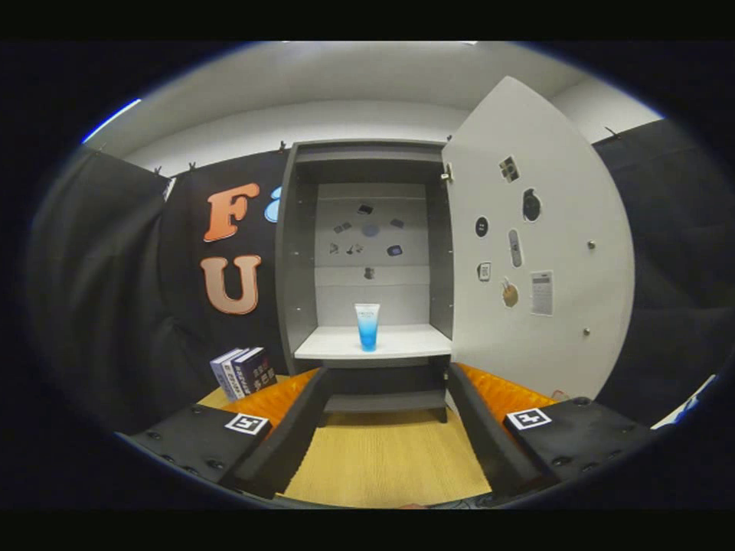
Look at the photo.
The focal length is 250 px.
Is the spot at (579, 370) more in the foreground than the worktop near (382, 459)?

Yes

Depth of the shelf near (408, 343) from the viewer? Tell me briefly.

The camera sees the shelf near (408, 343) at a depth of 62.2 centimeters.

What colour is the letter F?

Orange

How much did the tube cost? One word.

Unknown

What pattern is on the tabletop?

Wood grain

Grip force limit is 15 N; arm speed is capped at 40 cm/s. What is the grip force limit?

The grip force limit is 15 N.

